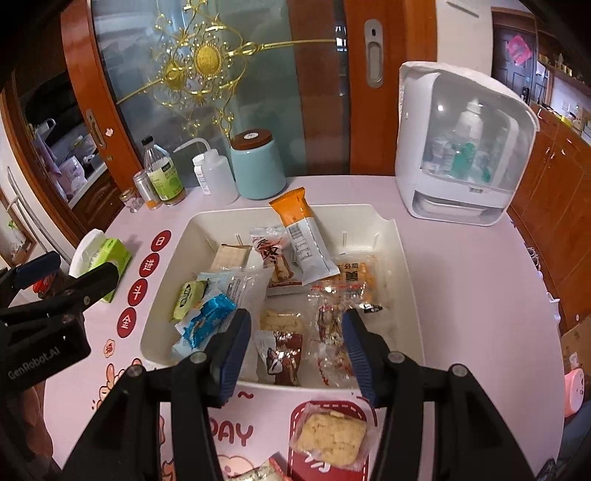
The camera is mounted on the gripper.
Input: What distance separates pixel [268, 212] from the camera? No need to be exact. Tell me briefly.
Output: Depth: 33 centimetres.
Input: how much behind pixel [435, 326] is pixel [414, 179]
No need to be exact. Tell me briefly.
Output: That's about 6 centimetres.
Input: From the viewpoint of this shot, is pixel [404, 279] under 10 centimetres away?
Output: no
Input: Depth to pixel [239, 243], please. No need to be exact. Tell me briefly.
Output: About 39 centimetres.
Input: From this vantage point, how far off is pixel [241, 215]? No need to be exact. Tell me briefly.
Output: The depth is 34 centimetres.
